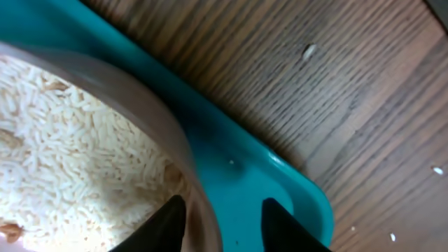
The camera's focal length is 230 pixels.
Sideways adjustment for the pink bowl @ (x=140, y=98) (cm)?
Left by 3 centimetres.
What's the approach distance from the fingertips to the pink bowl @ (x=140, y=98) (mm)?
Approx. 6 millimetres.
